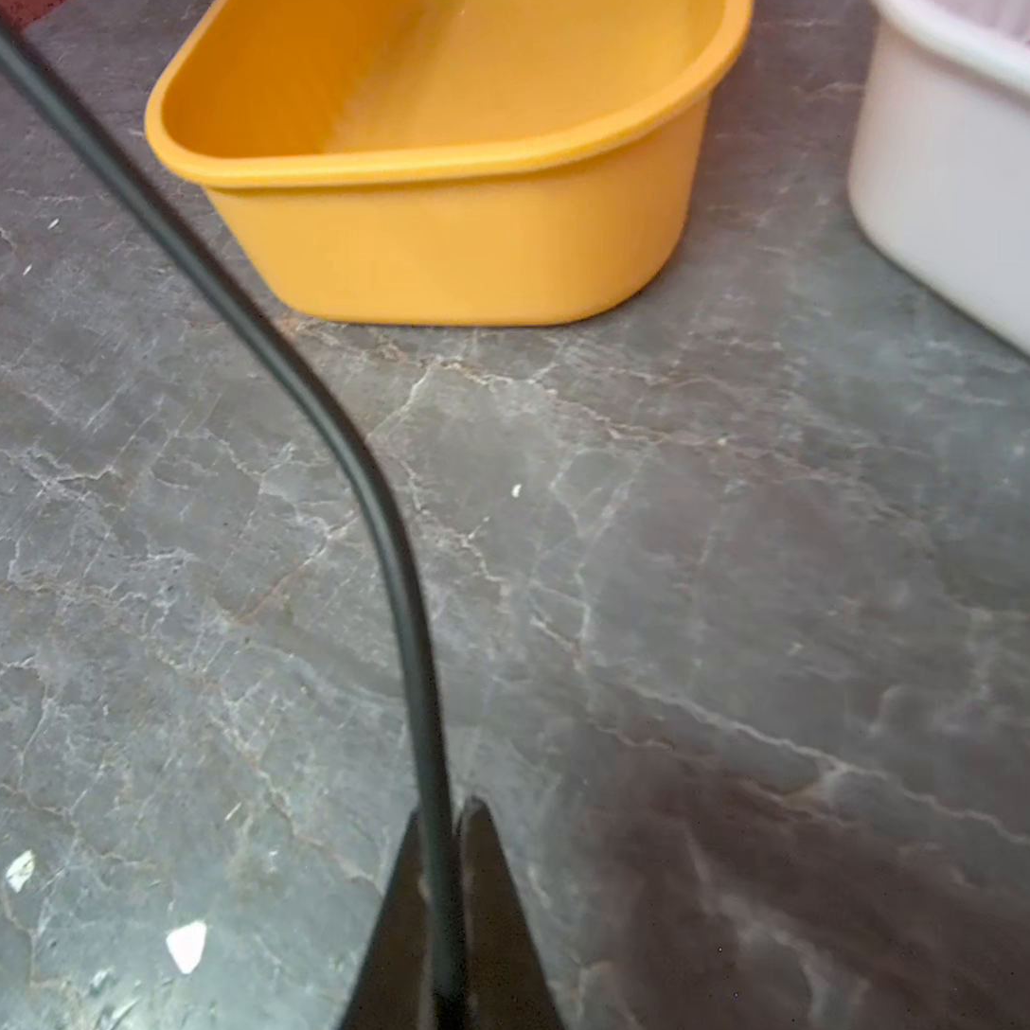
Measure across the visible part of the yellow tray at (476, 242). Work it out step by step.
Actual span ≈ 14.8 cm
Opposite edges: (145, 126), (704, 126)
Span in pixels = 704 - 145 = 559 px
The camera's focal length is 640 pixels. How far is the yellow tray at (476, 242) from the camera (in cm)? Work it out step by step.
Distance = focal length × actual span / span in pixels = 640 × 14.8 / 559 = 16.9 cm
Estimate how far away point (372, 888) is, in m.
0.133
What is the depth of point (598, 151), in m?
0.135
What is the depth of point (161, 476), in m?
0.204
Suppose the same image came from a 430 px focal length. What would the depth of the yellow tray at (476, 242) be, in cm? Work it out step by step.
Distance = focal length × actual span / span in pixels = 430 × 14.8 / 559 = 11.4 cm
